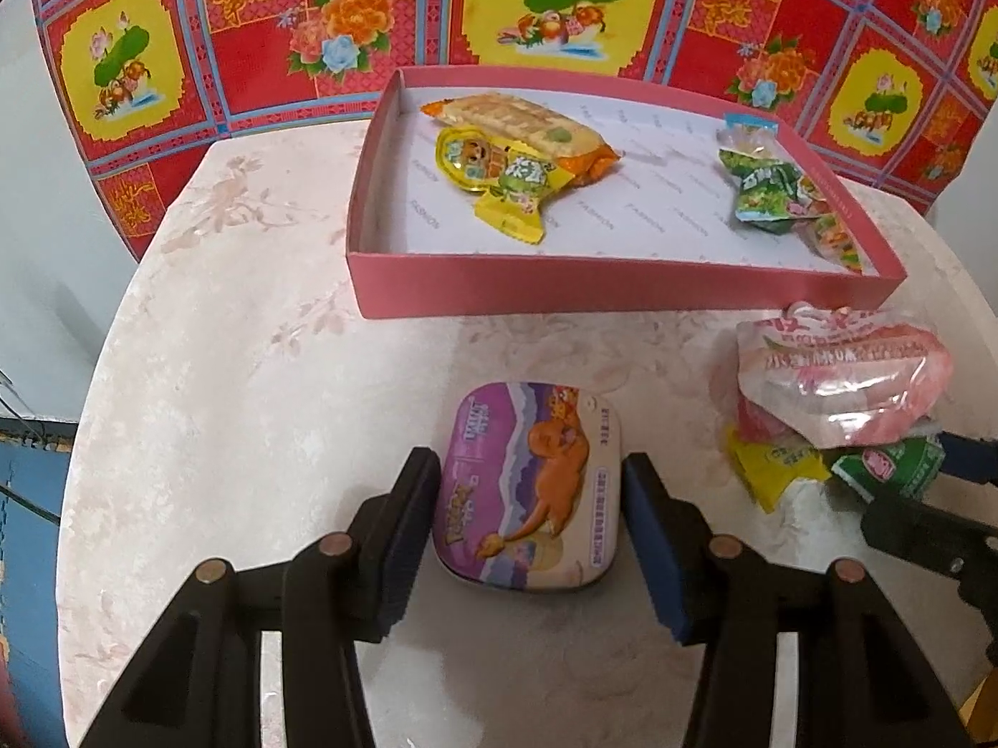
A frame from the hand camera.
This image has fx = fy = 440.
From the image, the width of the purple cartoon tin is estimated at 5 centimeters.
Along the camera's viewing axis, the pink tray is 14 centimeters out.
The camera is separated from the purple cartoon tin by 11 centimeters.
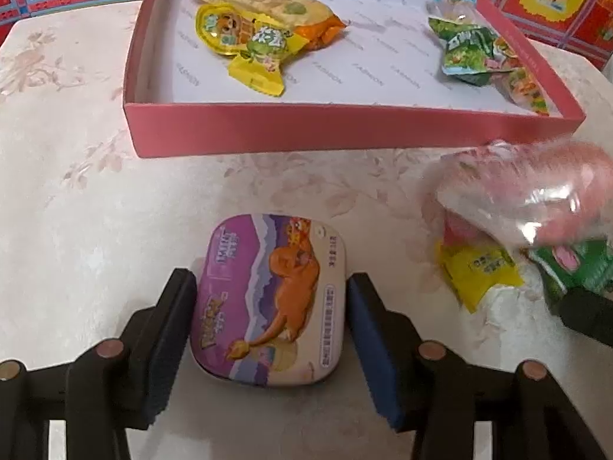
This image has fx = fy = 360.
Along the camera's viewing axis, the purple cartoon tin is 11 centimeters out.
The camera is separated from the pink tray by 14 centimeters.
